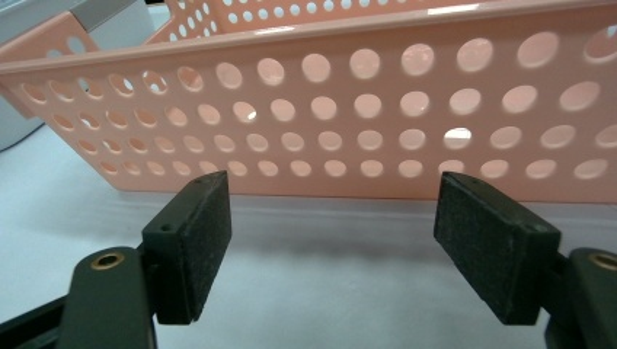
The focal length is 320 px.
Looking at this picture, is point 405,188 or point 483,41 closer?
point 483,41

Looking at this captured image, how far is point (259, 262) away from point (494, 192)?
0.092m

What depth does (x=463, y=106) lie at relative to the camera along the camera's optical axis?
0.098 meters

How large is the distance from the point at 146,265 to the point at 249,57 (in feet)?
0.215

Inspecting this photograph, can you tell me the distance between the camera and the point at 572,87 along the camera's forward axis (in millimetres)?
87

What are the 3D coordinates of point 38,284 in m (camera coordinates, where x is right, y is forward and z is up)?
(-0.126, 0.147, -0.052)

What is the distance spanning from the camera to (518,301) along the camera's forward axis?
6.5cm

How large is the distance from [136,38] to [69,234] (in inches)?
9.85

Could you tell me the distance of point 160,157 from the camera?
0.482ft

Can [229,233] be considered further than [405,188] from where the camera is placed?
No

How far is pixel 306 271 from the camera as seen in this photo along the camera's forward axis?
0.416ft

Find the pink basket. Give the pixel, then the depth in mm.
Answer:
(364, 109), 106 mm

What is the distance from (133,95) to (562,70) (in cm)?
13.9

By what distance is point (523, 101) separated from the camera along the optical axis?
0.093 m

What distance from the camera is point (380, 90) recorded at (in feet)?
0.325

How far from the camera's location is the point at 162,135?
135 millimetres

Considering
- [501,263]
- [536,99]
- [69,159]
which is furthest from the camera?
[69,159]

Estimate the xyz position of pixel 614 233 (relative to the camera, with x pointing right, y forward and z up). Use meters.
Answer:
(0.111, 0.114, -0.021)
